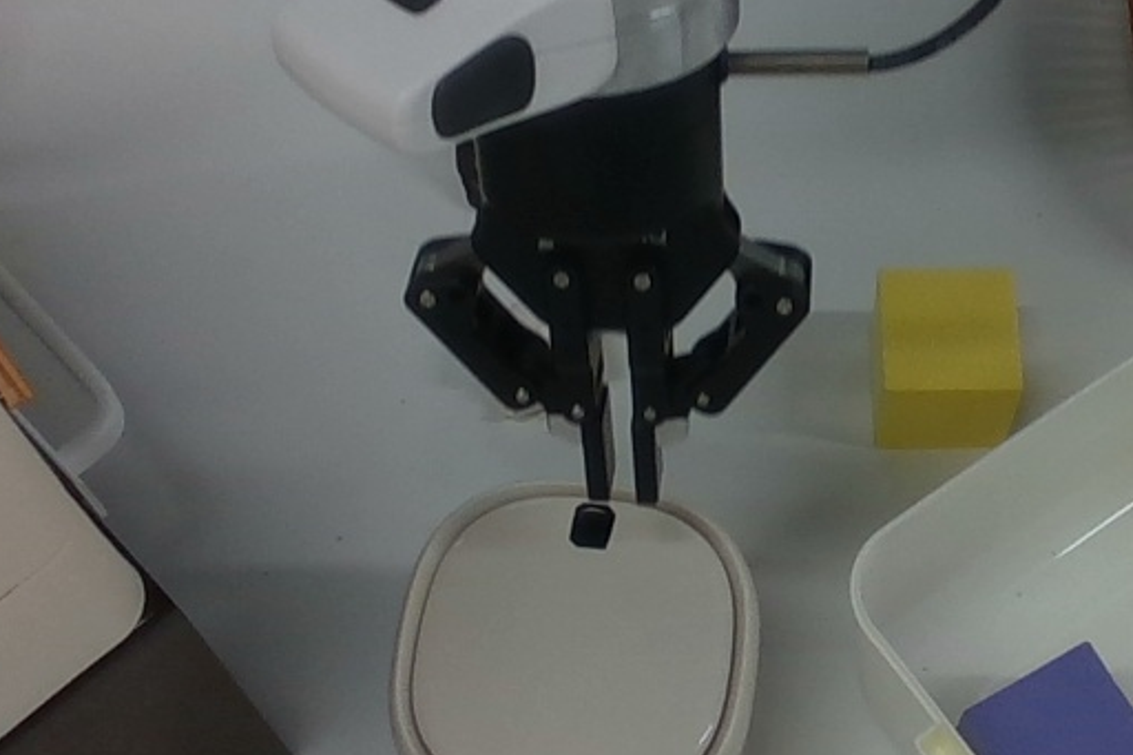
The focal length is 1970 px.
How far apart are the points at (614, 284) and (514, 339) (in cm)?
5.7
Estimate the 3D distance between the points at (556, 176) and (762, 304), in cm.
8.9
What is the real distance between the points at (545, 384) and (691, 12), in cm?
16.3
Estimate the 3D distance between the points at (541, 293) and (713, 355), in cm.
6.6
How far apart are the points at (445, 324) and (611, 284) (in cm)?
5.7
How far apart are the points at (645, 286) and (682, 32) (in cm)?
9.9
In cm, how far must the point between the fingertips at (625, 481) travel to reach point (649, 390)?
5.5
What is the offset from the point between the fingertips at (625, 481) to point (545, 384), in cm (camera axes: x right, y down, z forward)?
-2.4, -3.4, -3.6
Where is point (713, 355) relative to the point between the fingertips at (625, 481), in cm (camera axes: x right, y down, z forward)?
3.2, -4.4, -3.2
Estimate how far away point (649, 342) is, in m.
0.627
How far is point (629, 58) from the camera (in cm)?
53.5
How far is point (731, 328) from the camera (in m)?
0.639
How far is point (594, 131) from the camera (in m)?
0.555
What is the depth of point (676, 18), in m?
0.535
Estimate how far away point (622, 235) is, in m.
0.578
